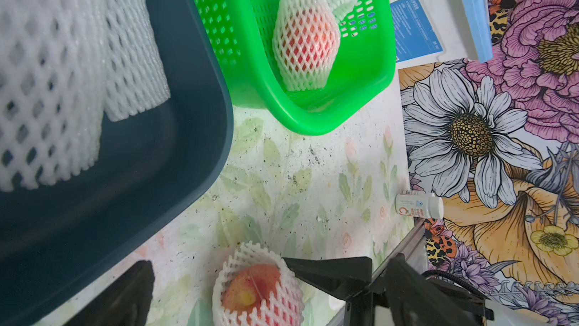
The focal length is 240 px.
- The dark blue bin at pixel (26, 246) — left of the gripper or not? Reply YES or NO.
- YES.
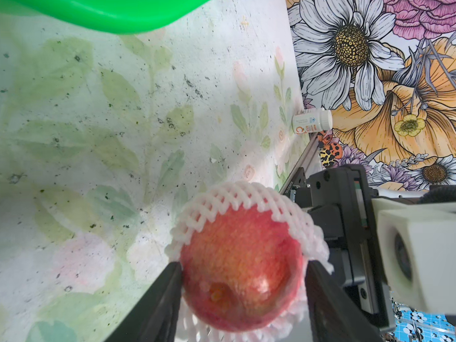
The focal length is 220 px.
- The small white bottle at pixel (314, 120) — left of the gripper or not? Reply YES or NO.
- NO.
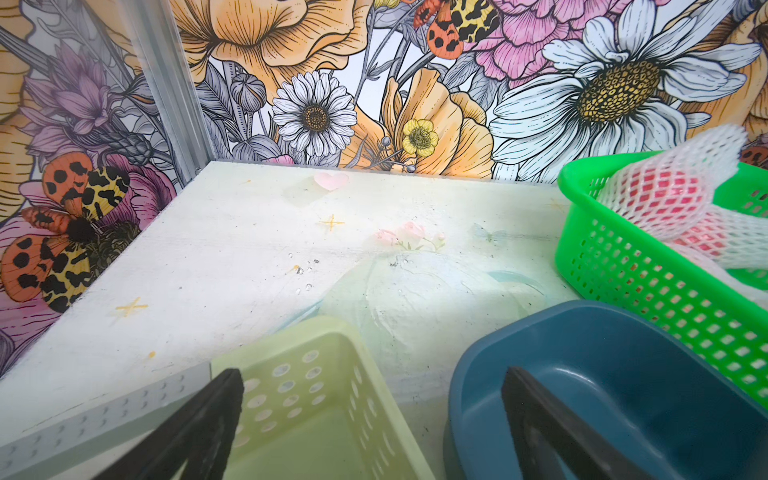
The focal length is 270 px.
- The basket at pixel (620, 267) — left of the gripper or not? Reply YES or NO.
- NO.
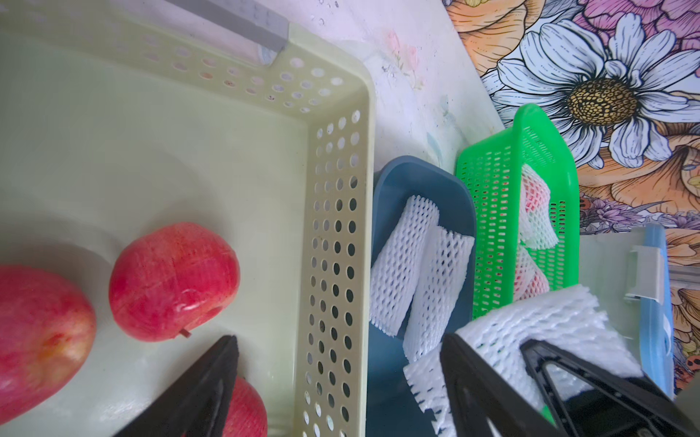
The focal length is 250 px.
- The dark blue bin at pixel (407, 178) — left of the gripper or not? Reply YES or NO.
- NO.
